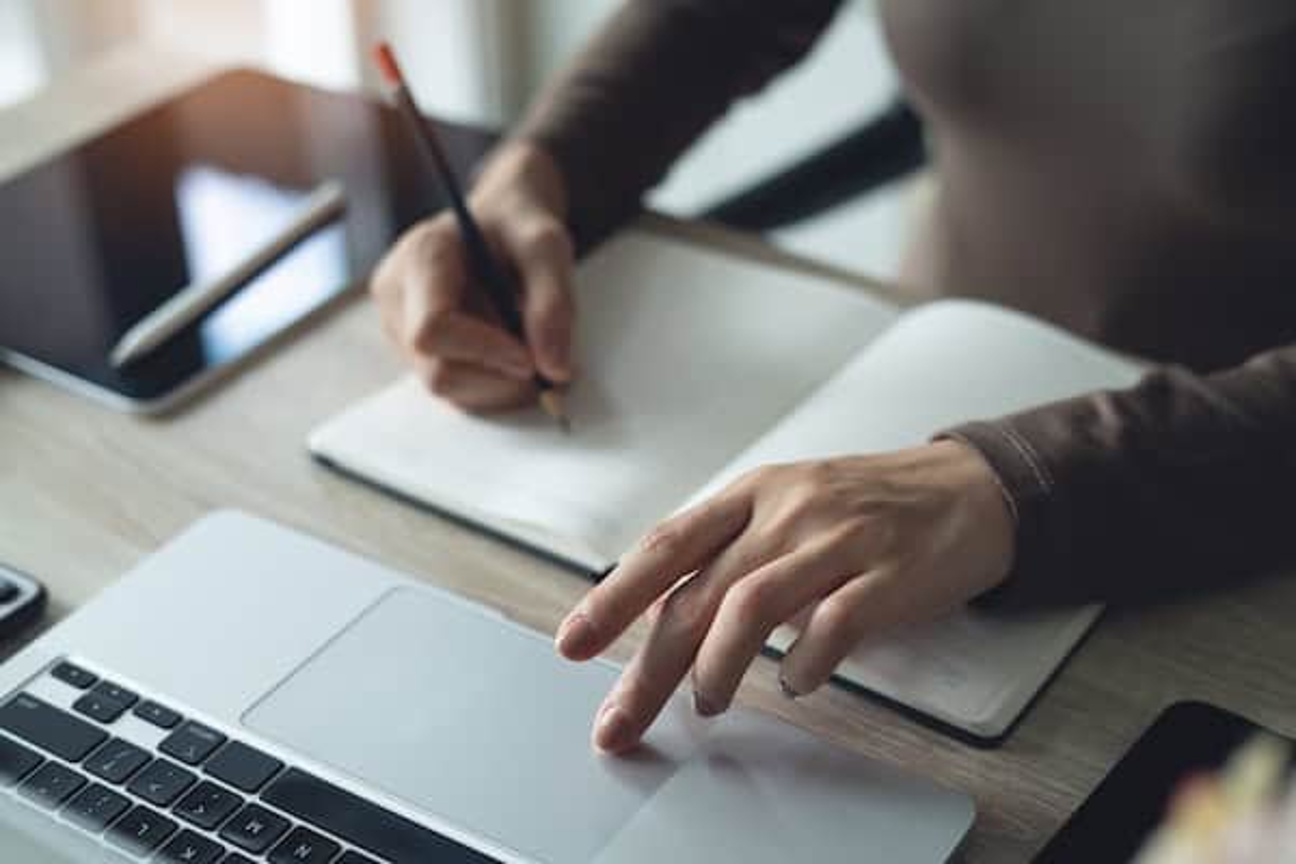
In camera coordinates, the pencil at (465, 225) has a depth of 107.8 centimeters.
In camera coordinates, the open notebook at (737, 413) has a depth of 103.2 centimeters.
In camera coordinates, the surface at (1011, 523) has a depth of 91.7 centimeters.
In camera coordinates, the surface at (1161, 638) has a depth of 92.4 centimeters.
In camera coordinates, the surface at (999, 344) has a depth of 104.4 centimeters.
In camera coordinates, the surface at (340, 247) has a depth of 117.9 centimeters.
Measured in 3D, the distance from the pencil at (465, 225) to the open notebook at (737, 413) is 13.8 centimeters.
